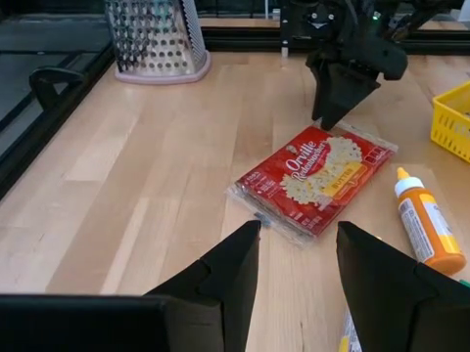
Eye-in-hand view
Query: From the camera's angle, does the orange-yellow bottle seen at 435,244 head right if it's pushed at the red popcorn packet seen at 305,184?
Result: no
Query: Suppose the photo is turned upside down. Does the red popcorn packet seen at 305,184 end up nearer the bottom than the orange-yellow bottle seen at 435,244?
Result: yes
